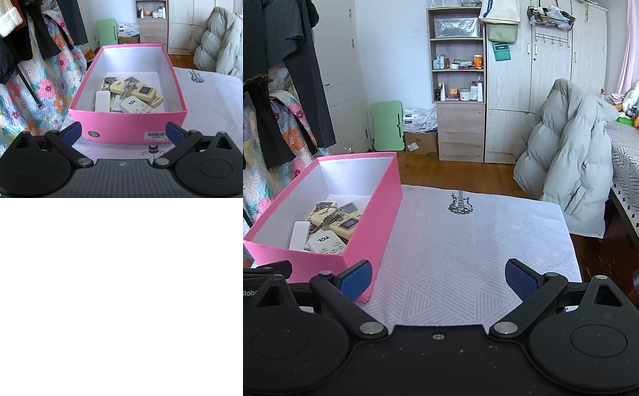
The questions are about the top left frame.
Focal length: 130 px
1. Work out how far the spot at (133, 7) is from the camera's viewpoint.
185.5 centimetres from the camera.
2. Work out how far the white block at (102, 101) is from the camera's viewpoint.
34.7 centimetres from the camera.
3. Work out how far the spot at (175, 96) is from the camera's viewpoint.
26.1 centimetres from the camera.
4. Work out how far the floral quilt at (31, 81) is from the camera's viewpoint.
70.0 centimetres from the camera.
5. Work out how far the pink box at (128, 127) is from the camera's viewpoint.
22.7 centimetres from the camera.
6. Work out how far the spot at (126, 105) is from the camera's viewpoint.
30.3 centimetres from the camera.
